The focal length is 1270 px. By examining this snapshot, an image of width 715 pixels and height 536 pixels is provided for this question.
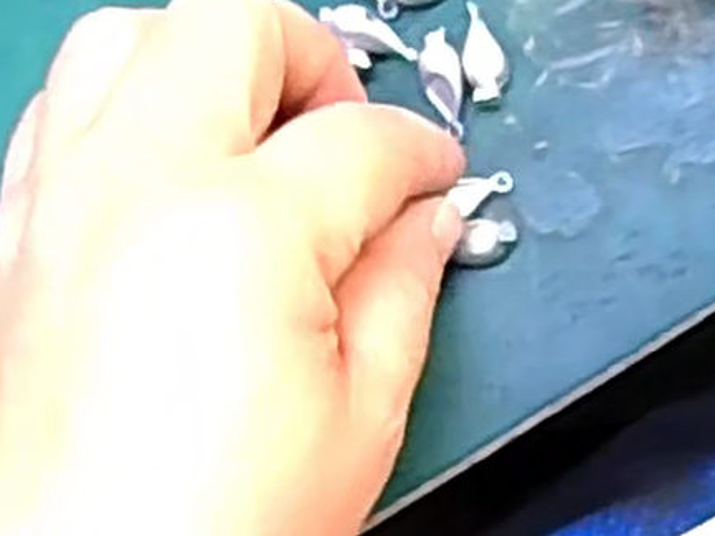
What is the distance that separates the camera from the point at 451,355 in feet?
0.86

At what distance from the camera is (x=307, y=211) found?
196 millimetres

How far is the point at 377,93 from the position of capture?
268 millimetres

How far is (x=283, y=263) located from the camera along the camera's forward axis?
19.2 cm

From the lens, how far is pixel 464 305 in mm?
261

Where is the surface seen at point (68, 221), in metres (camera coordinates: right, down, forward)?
(-0.044, -0.007, 0.200)

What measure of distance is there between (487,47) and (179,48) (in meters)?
0.07

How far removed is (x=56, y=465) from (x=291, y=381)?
39mm

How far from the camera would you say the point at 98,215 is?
19.7 cm

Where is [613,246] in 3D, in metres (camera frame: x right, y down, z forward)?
(0.052, -0.004, 0.257)

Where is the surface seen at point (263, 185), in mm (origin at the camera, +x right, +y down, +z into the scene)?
(-14, -12, 195)

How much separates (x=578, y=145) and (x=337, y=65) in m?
0.05

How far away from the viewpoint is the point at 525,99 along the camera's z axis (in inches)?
10.40

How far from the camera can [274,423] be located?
19.2 cm

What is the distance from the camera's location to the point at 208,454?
190 millimetres
